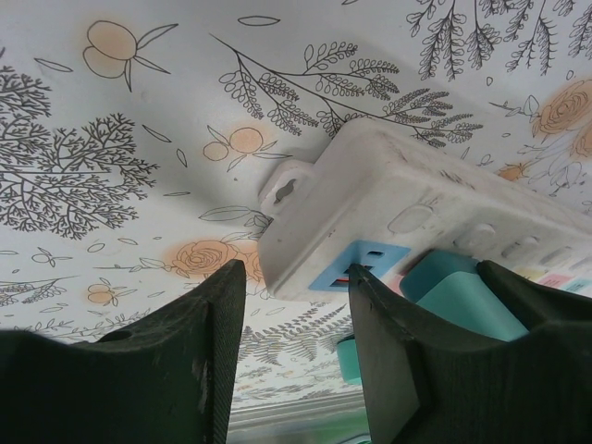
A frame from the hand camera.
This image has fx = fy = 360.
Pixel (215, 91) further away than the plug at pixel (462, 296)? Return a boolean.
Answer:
False
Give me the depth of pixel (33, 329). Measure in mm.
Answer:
It's 175 mm away.
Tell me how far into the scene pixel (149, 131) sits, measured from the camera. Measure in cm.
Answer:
Pixel (149, 131) sits about 11.1 cm away.
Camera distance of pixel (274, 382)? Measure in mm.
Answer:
344 mm.
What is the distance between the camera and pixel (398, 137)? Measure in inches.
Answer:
It's 5.2 in away.
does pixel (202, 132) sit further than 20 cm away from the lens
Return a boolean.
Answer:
False
